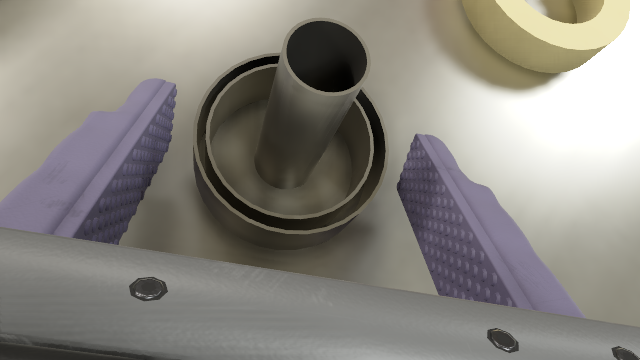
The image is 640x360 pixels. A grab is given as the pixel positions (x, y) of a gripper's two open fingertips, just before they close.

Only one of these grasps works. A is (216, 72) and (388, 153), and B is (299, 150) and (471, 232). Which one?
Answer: A

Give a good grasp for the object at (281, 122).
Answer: [[236, 80], [372, 137]]

